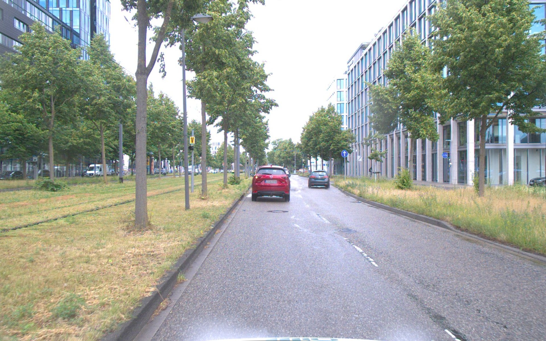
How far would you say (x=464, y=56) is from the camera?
17.5m

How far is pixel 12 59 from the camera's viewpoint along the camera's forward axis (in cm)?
2709

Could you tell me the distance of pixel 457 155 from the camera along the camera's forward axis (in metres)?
50.6

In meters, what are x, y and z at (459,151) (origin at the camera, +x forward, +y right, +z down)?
(53.61, 21.32, -1.84)

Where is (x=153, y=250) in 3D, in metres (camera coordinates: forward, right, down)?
(7.57, -2.04, 1.30)

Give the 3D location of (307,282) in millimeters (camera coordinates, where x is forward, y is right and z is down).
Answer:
(6305, 408, 1497)

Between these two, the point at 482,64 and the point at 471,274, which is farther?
the point at 482,64

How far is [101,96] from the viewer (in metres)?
36.3

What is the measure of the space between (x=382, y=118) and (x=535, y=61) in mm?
12558

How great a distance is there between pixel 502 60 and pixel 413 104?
1079cm

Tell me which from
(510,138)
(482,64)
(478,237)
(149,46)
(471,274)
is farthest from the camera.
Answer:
(510,138)

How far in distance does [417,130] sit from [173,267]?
24.6 m

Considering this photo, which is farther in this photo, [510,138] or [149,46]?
[510,138]

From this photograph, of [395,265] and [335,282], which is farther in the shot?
[395,265]

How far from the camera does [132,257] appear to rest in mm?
7068

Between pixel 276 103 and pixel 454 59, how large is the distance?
1443 centimetres

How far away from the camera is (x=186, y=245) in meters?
8.00

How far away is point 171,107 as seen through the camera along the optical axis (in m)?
59.2

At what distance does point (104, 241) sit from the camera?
8809 millimetres

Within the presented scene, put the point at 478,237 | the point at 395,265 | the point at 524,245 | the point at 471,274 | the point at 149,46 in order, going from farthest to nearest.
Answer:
1. the point at 478,237
2. the point at 149,46
3. the point at 524,245
4. the point at 395,265
5. the point at 471,274

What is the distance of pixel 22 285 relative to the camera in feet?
17.9

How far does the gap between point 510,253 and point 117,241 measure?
308 inches

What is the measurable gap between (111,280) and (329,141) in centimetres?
6280
